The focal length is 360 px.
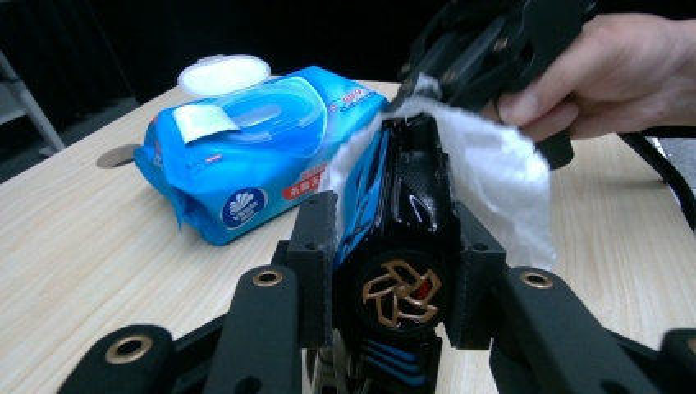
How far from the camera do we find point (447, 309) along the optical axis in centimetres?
8.0

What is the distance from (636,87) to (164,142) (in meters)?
0.287

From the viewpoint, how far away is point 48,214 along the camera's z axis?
315mm

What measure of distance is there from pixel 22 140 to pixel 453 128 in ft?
7.948

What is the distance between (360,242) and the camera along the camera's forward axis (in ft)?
0.256

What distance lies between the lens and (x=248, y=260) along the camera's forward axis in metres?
0.256

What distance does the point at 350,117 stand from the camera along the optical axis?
30.0cm

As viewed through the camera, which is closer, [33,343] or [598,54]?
[598,54]

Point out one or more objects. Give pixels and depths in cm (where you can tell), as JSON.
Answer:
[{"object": "black toy car", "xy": [406, 215], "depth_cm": 7.8}, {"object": "wipe", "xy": [499, 173]}]

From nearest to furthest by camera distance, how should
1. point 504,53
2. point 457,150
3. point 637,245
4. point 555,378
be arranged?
point 555,378
point 457,150
point 504,53
point 637,245

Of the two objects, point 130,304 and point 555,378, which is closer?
point 555,378

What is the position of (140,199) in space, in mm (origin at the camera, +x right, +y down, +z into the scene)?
(-188, 2, 322)

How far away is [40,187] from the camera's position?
0.349 meters

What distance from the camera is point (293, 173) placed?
0.270 meters

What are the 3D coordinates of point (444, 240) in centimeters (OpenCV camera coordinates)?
(2.1, 0.9, 7.7)

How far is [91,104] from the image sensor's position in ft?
6.734

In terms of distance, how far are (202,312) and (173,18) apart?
1119mm

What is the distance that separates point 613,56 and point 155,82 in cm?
142.4
